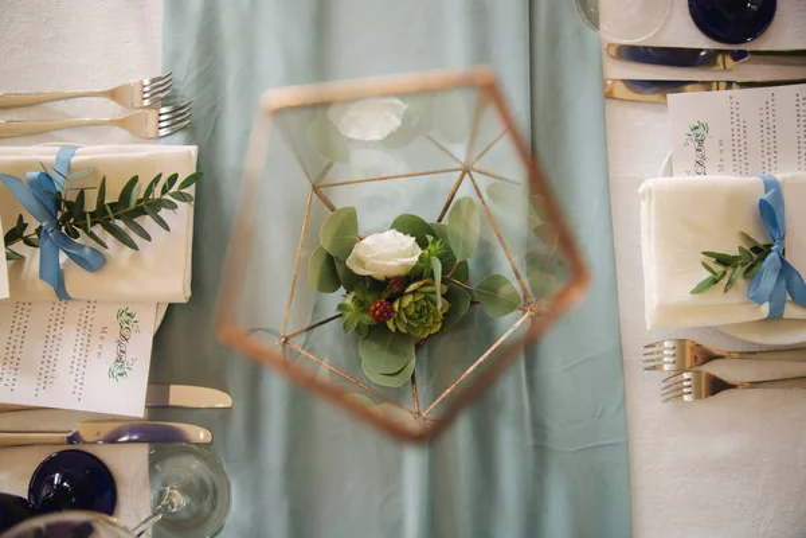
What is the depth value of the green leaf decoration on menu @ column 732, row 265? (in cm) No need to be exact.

Its depth is about 69 centimetres.

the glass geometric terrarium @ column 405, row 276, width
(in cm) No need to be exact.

I'd estimate 25 centimetres.

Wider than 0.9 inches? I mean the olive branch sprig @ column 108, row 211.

Yes.

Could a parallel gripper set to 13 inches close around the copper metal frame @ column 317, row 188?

Yes.

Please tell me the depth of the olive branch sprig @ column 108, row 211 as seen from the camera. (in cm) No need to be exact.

About 70 centimetres from the camera.

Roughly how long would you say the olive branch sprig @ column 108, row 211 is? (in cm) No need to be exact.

16 centimetres end to end.

